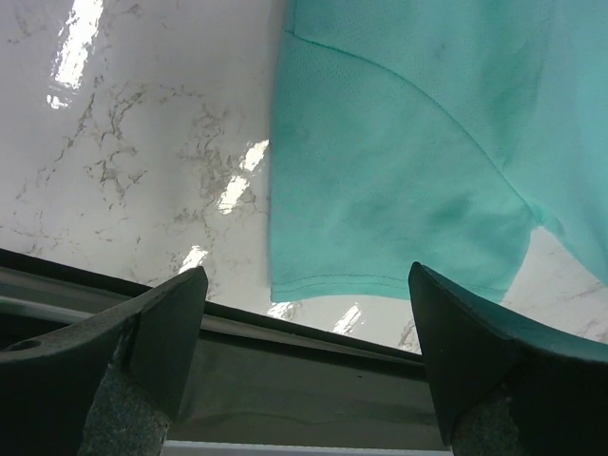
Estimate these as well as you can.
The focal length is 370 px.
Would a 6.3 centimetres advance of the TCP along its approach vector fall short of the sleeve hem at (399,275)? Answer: no
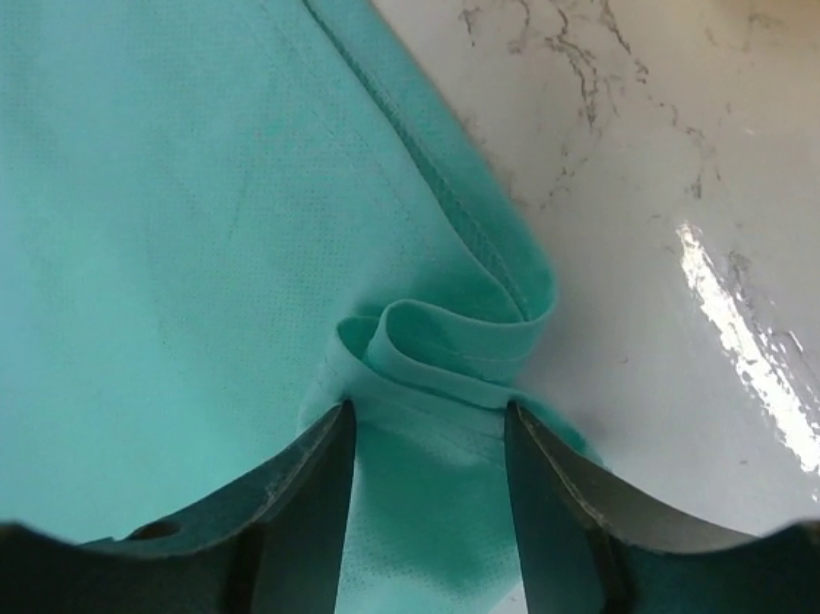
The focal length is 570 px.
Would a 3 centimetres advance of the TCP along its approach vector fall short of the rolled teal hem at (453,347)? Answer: no
